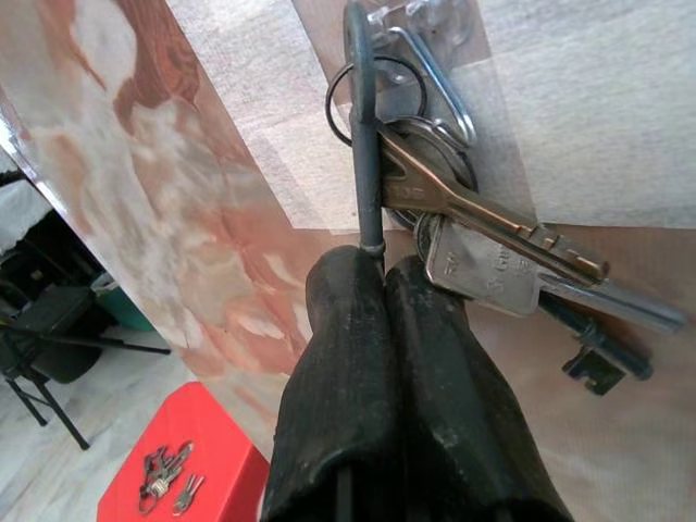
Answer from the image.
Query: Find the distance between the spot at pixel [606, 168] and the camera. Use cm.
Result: That's 8 cm.
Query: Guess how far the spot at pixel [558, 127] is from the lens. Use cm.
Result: It's 8 cm away.
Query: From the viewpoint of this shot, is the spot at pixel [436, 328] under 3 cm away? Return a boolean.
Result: false
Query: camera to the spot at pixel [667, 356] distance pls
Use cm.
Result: The spot at pixel [667, 356] sits about 9 cm away.
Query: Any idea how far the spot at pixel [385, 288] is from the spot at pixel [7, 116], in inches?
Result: Roughly 8 in.
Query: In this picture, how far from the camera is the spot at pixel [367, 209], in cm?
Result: Its depth is about 9 cm.
